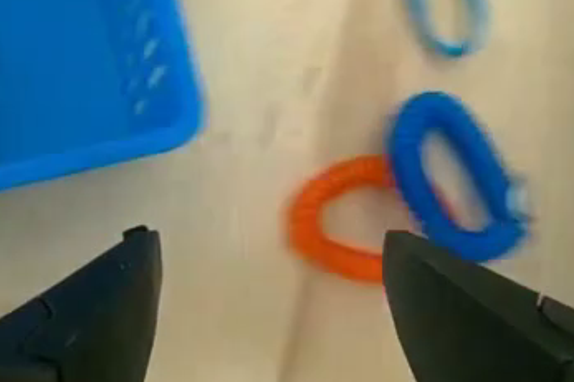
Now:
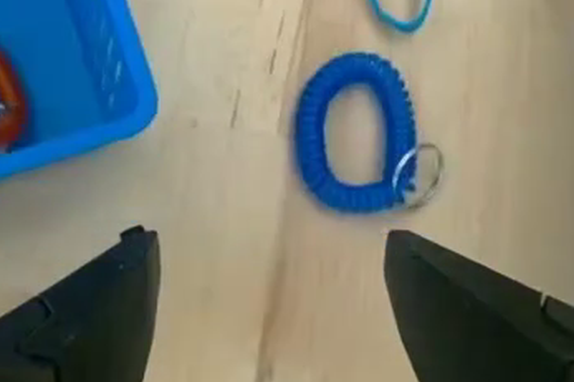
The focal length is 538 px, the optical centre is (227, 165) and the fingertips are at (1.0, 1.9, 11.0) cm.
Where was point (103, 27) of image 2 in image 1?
[141, 28]
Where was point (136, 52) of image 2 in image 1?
[183, 56]
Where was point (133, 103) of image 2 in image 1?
[176, 111]
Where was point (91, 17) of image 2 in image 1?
[129, 14]
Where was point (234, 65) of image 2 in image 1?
[270, 78]
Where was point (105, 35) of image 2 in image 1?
[142, 37]
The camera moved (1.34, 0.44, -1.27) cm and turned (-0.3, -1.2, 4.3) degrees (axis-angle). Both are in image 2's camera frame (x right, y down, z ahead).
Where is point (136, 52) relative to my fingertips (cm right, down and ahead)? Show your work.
Same point in image 1: (183, 56)
Lens distortion: small
Corrected for the turn = (183, 56) rotated by (0.3, 1.2, -4.3) degrees = (186, 56)
Shift in x = 186 − 136 = 50 px
Pixels from centre = 186 − 227 = -41 px
Depth = (focal length × move right − pixels from centre × move ahead) / shift = (538 × 1.34 − (-41) × (-1.27)) / 50 = (720.92 − 52.07) / 50 = 668.85 / 50 = 13.4 cm
Right of the camera = (x − centre x) × depth / focal length = (136 − 227) × 13.4 / 538 = -2.3 cm
Down from the camera = (y − centre y) × depth / focal length = (52 − 165) × 13.4 / 538 = -2.8 cm
From the fingertips = (right, down, depth) − fingertips = (-2.3, -2.8, 13.4) − (1.0, 1.9, 11.0) = (-3.3, -4.7, 2.4) cm
Would the fingertips close on that exact spot? no
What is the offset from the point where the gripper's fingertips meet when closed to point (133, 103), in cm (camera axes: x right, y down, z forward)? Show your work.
Same point in image 1: (176, 111)
Lens distortion: small
Corrected for the turn = (176, 111) rotated by (0.3, 1.2, -4.3) degrees = (183, 112)
Shift in x = 183 − 133 = 50 px
Pixels from centre = 183 − 227 = -44 px
Depth = (focal length × move right − pixels from centre × move ahead) / shift = (538 × 1.34 − (-44) × (-1.27)) / 50 = (720.92 − 55.88) / 50 = 665.04 / 50 = 13.3 cm
Right of the camera = (x − centre x) × depth / focal length = (133 − 227) × 13.3 / 538 = -2.3 cm
Down from the camera = (y − centre y) × depth / focal length = (103 − 165) × 13.3 / 538 = -1.5 cm
From the fingertips = (right, down, depth) − fingertips = (-2.3, -1.5, 13.3) − (1.0, 1.9, 11.0) = (-3.3, -3.4, 2.3) cm
Would the fingertips close on that exact spot? no
